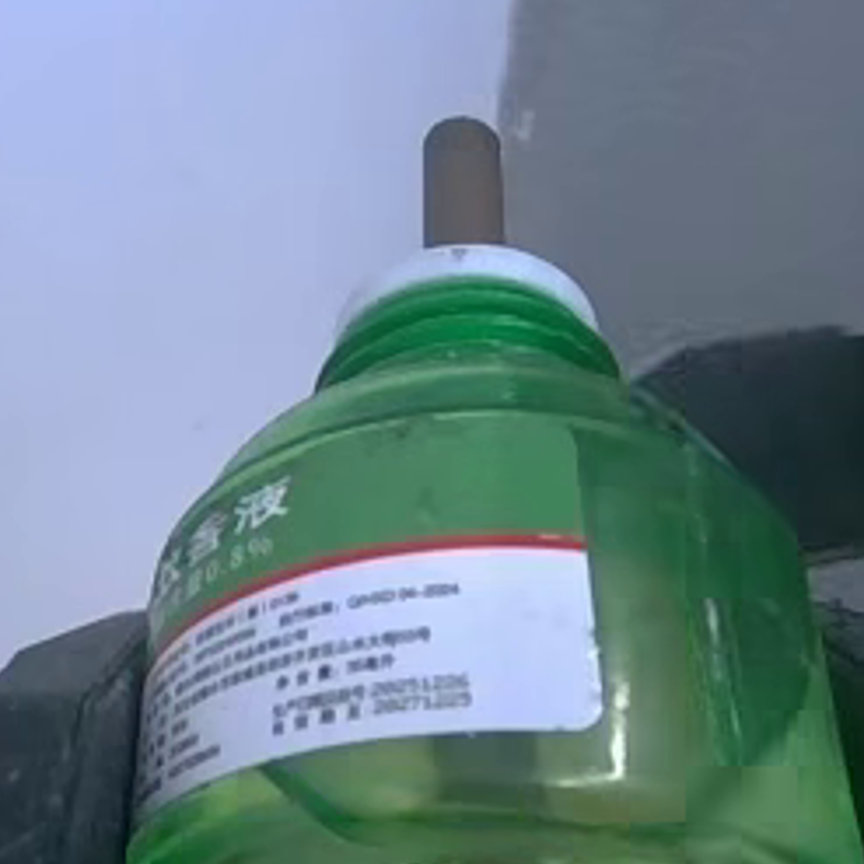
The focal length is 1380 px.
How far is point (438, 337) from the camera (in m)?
0.10
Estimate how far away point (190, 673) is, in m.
0.07
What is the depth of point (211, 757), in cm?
7.0
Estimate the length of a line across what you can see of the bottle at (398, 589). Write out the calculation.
Actual span ≈ 3.8 cm
Endpoints: (155, 589), (806, 589)
Span in the image = 806 - 155 = 651 px
